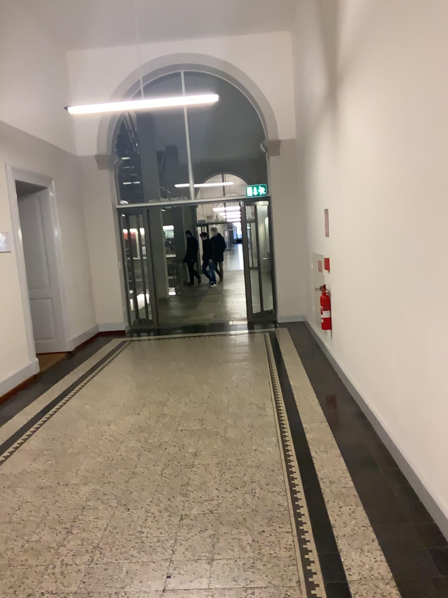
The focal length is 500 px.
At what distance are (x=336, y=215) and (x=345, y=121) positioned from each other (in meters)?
1.02

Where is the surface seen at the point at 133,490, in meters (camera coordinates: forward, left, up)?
(3.06, 0.56, -1.22)

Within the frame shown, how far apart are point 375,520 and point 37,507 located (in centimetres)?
194

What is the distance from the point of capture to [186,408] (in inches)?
176

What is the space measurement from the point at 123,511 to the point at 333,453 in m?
1.43

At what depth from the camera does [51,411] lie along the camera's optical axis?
4.60 metres

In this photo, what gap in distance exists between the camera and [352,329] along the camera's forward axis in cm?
434

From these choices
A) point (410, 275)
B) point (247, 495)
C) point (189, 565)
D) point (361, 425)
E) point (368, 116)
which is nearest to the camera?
point (189, 565)

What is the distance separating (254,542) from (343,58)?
364 centimetres

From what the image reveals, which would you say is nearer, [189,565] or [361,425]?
[189,565]

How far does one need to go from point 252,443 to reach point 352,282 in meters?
1.63

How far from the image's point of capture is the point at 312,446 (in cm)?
349

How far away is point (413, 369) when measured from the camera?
9.02 ft

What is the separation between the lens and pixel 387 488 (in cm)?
285

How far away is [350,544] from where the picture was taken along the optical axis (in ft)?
7.87

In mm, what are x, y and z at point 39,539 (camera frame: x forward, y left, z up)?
(2629, 973, -1311)

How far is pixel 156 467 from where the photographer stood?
3357mm

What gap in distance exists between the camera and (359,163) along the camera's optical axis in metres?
3.72

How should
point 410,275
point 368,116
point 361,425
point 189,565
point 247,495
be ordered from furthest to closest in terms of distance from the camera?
point 361,425 > point 368,116 > point 247,495 > point 410,275 > point 189,565

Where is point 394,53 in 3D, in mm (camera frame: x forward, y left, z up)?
(2711, -938, 1305)

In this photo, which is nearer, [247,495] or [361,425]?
[247,495]

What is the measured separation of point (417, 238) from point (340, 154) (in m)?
2.10
